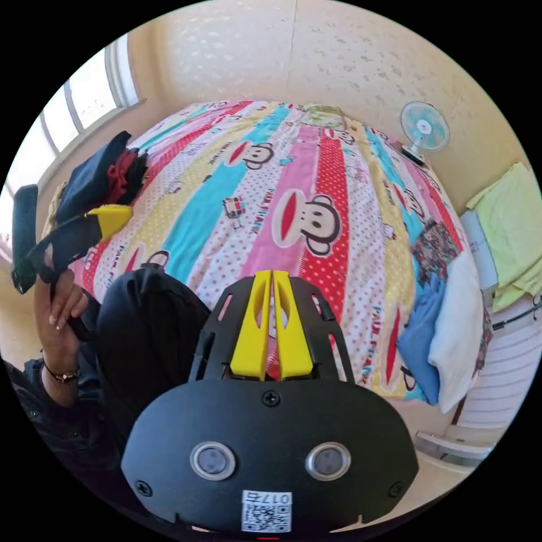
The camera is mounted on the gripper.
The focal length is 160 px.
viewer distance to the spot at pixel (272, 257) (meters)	0.289
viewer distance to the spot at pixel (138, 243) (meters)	0.291
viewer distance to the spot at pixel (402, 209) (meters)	0.369
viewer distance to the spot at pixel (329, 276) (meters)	0.285
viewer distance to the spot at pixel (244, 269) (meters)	0.282
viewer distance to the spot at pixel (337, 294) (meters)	0.273
